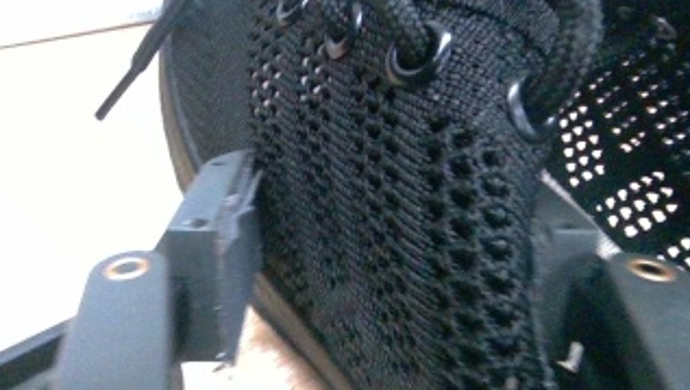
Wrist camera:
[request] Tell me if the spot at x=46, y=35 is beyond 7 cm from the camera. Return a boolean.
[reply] true
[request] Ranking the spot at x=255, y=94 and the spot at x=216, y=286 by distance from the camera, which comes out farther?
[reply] the spot at x=255, y=94
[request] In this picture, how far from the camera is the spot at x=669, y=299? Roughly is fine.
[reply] 7 cm
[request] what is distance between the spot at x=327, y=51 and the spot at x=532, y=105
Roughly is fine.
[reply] 4 cm
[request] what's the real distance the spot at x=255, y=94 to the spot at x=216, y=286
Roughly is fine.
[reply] 4 cm
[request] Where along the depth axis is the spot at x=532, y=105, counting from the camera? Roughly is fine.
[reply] 7 cm
